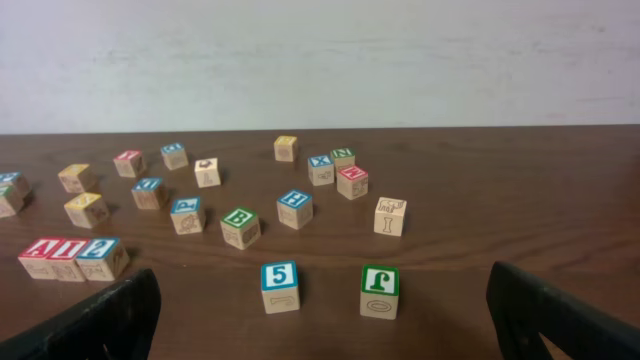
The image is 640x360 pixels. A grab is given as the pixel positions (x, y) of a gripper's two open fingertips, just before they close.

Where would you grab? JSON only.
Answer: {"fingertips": [[252, 297], [311, 289]]}

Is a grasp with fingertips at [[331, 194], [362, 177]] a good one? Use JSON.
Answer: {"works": true}

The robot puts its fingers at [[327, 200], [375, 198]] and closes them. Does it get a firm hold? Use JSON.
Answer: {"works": false, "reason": "slips"}

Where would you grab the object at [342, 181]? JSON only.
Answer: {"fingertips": [[329, 187], [374, 188]]}

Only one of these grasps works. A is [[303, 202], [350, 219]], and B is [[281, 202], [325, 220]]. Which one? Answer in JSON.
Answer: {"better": "B", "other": "slips"}

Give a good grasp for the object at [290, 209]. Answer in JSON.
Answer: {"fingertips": [[271, 205], [321, 228]]}

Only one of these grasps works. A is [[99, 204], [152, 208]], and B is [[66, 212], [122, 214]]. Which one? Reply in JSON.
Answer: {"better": "B", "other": "slips"}

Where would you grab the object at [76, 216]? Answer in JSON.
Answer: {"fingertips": [[52, 234], [109, 197]]}

